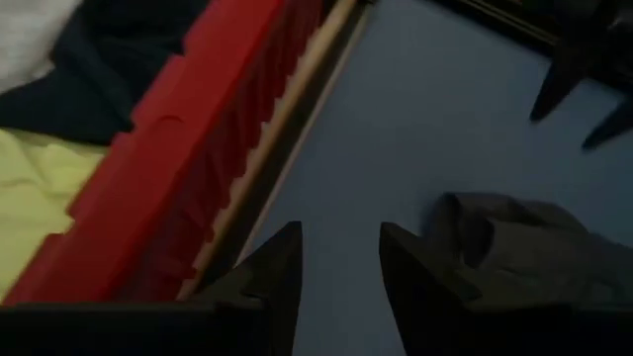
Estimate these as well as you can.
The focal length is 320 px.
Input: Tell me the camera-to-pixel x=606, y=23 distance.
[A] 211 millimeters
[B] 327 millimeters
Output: [A]
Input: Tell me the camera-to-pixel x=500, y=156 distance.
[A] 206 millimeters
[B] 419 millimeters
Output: [B]
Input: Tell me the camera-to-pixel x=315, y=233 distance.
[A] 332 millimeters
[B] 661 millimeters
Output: [A]
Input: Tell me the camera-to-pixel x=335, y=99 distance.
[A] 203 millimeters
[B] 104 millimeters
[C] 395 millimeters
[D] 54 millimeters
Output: [C]
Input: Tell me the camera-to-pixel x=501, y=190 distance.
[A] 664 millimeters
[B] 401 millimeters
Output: [B]
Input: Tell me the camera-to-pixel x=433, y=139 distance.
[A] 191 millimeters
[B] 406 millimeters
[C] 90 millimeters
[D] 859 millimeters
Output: [B]
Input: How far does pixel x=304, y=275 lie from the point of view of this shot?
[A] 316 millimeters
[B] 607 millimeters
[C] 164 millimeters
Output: [A]
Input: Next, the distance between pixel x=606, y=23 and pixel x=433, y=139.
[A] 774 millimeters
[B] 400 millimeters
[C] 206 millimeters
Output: [C]
